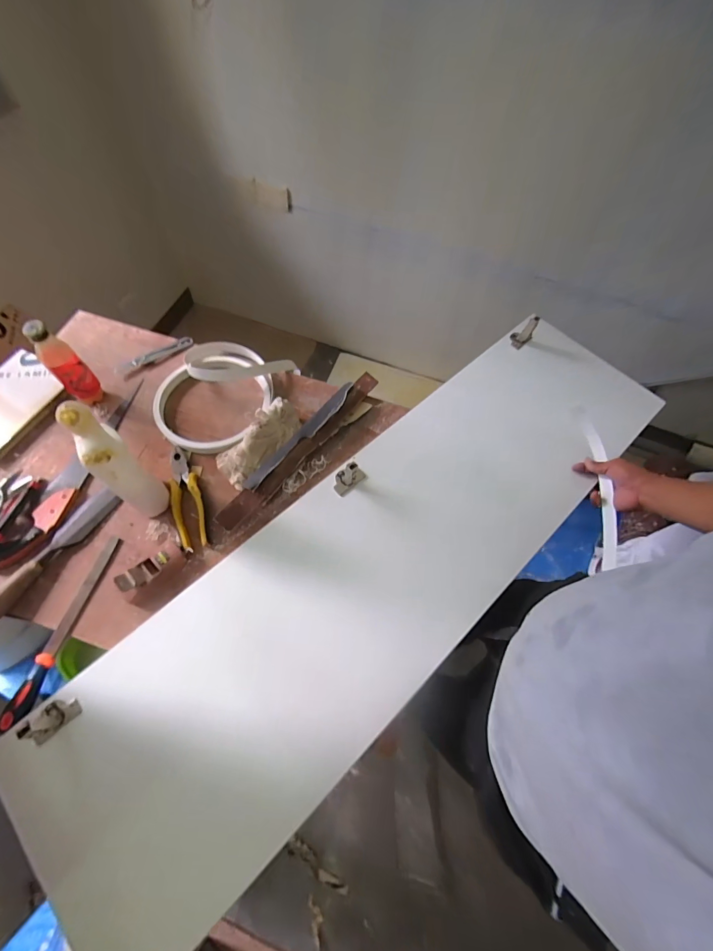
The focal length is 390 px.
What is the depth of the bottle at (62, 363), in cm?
72.4
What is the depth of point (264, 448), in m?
0.73
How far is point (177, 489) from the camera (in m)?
0.71
